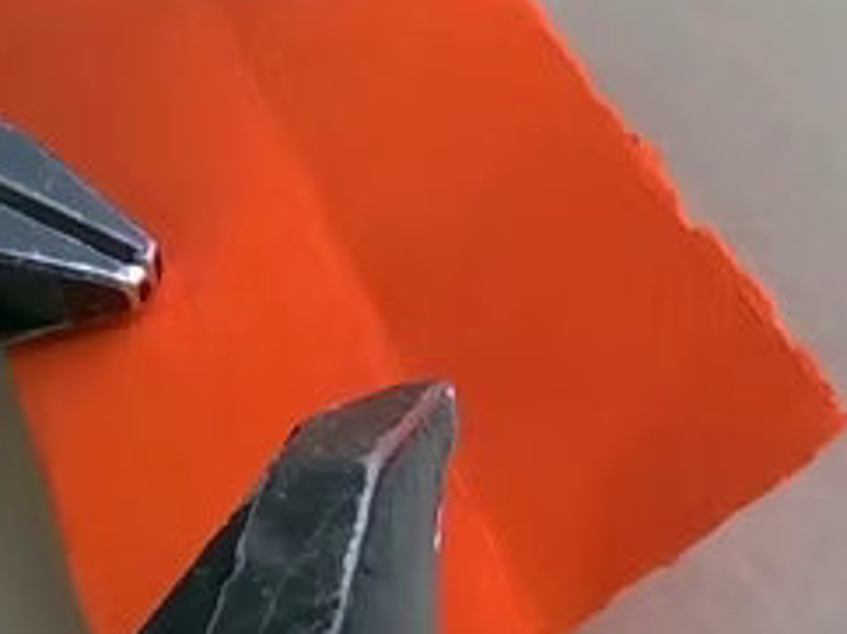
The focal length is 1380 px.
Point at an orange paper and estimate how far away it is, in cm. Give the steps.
Pixel: (386, 187)
Edge pixels: (34, 430), (709, 234)
Span in pixels = √((709 − 34)² + (430 − 234)²) = 703 px
Actual span ≈ 7.9 cm
Depth = focal length × actual span / span in pixels = 1380 × 7.9 / 703 = 15.5 cm
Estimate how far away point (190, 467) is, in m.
0.15
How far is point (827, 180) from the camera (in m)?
0.16
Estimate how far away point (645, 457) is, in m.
0.15
